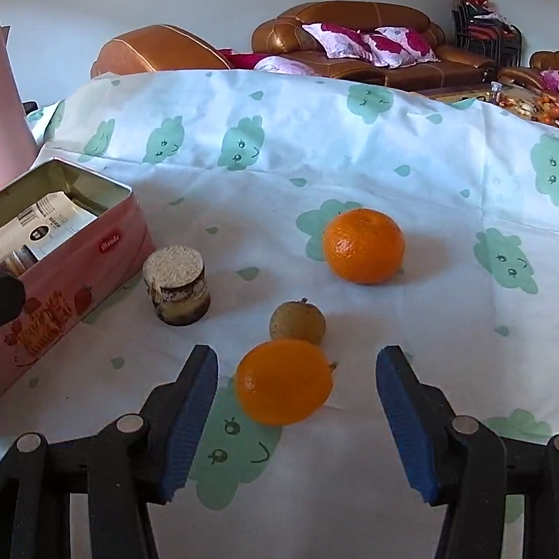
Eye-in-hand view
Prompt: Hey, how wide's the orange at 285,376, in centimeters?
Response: 3.9 cm, roughly.

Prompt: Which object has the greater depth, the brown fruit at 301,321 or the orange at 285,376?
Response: Looks like the brown fruit.

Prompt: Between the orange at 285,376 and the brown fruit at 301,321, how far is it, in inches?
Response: Best guess: 1.3 in.

